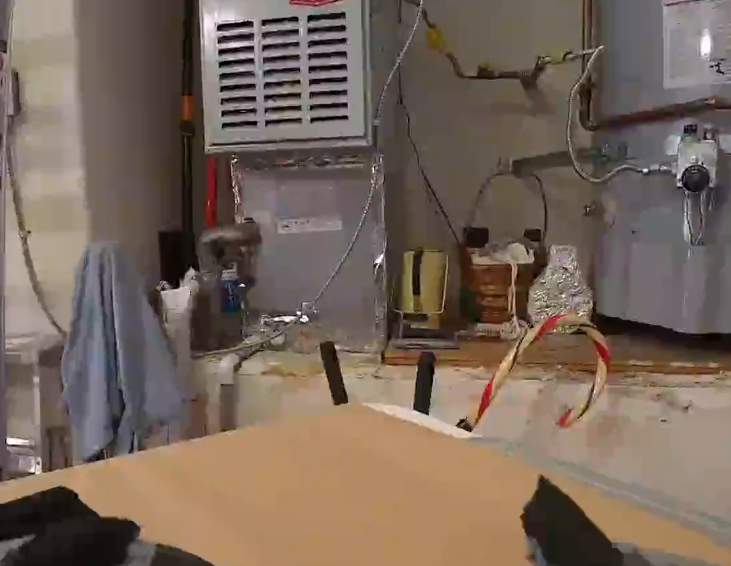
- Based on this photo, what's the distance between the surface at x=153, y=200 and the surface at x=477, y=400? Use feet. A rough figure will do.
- Approximately 3 feet.
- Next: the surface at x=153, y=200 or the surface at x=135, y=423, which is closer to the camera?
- The surface at x=135, y=423.
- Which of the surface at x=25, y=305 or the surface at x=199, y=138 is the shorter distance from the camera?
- The surface at x=25, y=305.
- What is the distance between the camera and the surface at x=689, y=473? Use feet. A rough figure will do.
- Approximately 4 feet.
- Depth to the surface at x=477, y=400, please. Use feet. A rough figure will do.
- Approximately 4 feet.
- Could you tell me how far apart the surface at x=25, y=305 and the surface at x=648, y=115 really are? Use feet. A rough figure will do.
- Approximately 5 feet.
